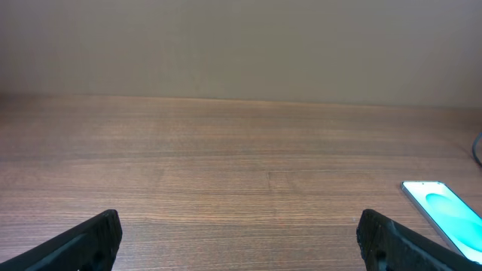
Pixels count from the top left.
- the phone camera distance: 32.0 cm.
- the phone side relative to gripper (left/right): Right.
